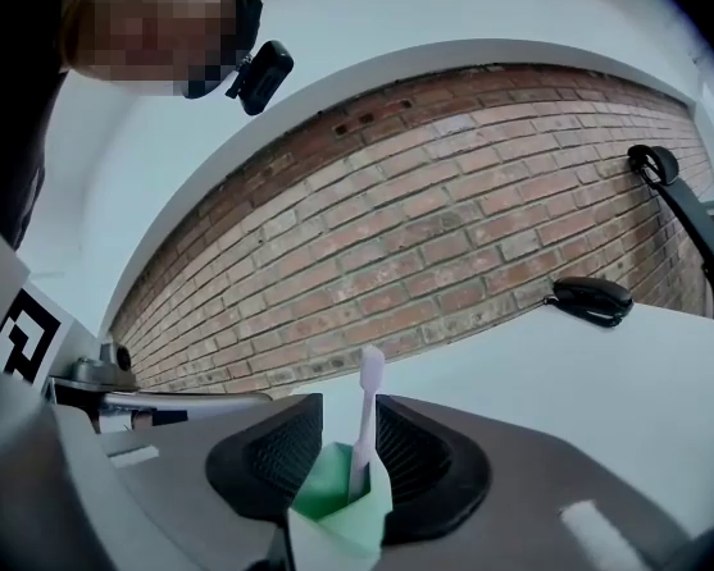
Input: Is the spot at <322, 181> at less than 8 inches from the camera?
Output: no
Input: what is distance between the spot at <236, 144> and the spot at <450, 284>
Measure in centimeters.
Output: about 63.6 centimeters
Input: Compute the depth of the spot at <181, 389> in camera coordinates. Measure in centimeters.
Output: about 66.5 centimeters
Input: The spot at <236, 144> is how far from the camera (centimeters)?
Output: about 39.0 centimeters
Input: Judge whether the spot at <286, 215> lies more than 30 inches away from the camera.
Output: no
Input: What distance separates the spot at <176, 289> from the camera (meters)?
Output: about 0.610 meters
